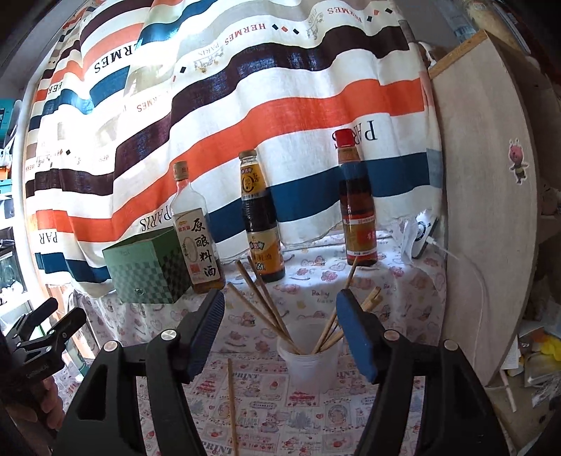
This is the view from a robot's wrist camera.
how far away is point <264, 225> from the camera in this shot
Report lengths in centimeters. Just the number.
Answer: 38.2
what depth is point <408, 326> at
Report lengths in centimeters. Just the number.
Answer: 35.8
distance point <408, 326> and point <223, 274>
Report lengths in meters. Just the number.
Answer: 0.397
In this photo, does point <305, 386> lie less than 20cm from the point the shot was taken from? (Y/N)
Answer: N
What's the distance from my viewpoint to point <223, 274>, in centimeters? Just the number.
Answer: 41.6
